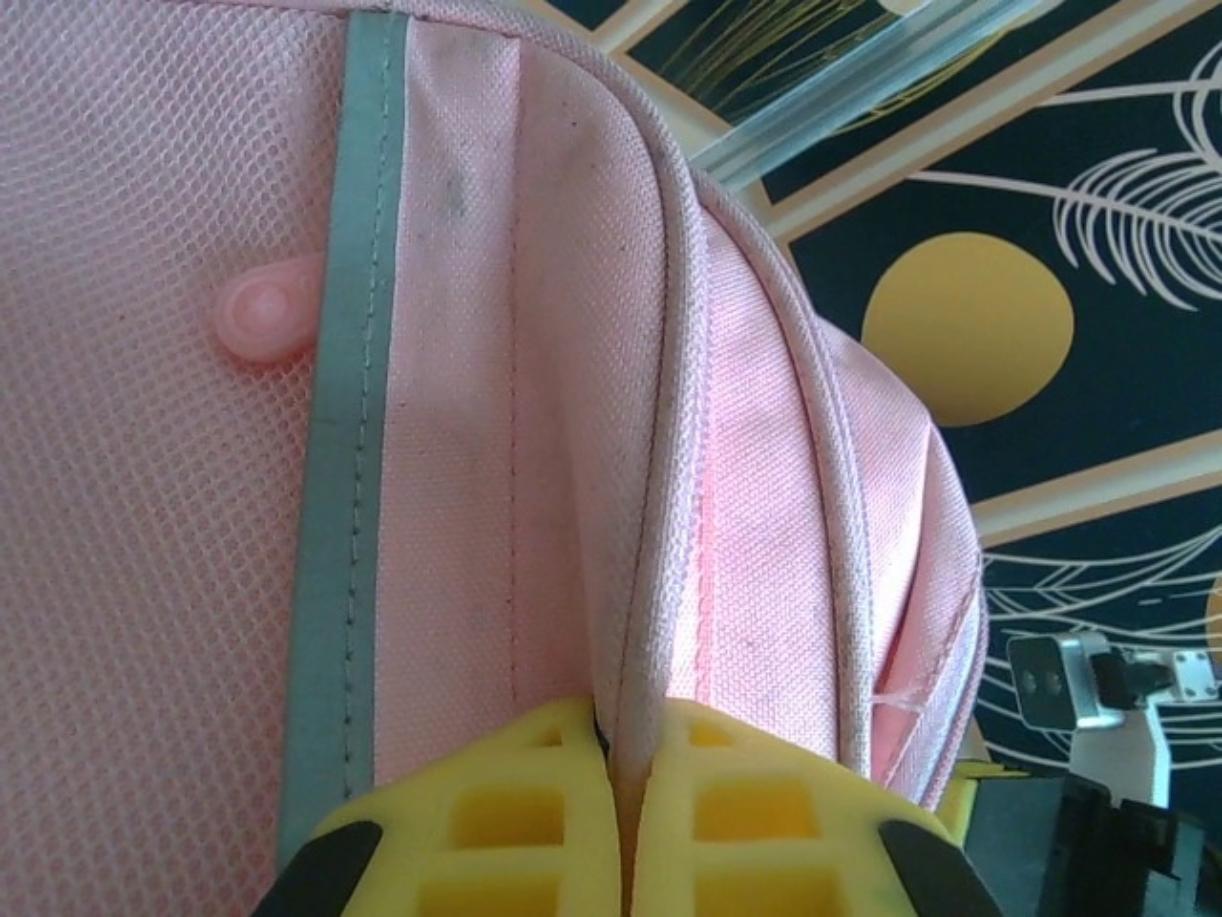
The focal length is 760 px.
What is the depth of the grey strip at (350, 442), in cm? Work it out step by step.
Real span ≈ 1.2 cm
Edge pixels: (307, 440), (383, 445)
Span in the image = sqrt((383 - 307)^2 + (445 - 440)^2) = 76 px
Distance from the camera = focal length * real span / span in the image = 760 * 1.2 / 76 = 12.0 cm
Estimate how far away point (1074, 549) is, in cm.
66.1
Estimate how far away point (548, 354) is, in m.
0.117
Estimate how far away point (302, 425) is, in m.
0.125
